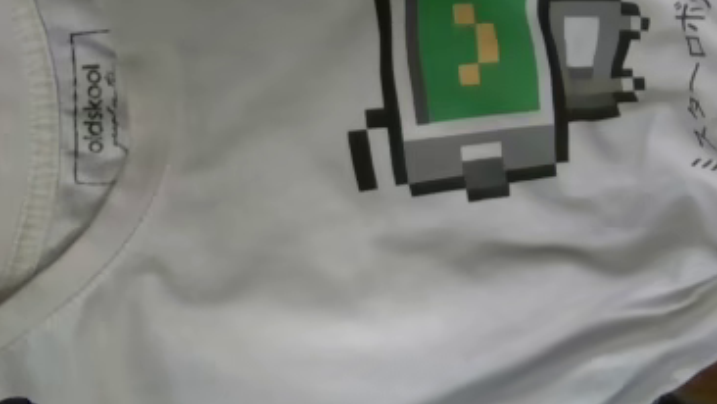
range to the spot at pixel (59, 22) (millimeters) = 227
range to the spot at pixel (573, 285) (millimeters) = 304
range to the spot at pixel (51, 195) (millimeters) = 233
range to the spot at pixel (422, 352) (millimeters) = 285
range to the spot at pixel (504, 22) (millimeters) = 280
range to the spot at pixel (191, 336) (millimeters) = 254
